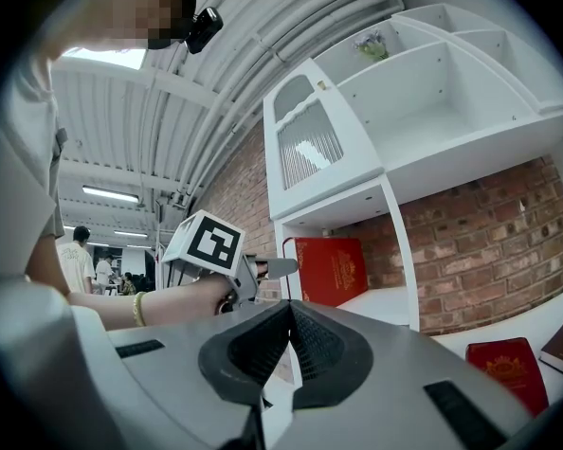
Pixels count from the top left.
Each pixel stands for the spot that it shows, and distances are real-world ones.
straight-line distance point (x=169, y=210) to point (x=174, y=171): 108.6 centimetres
distance camera to point (x=302, y=338): 8.0 centimetres
nearer to lens (point (x=292, y=196) / point (x=169, y=210)): point (x=292, y=196)
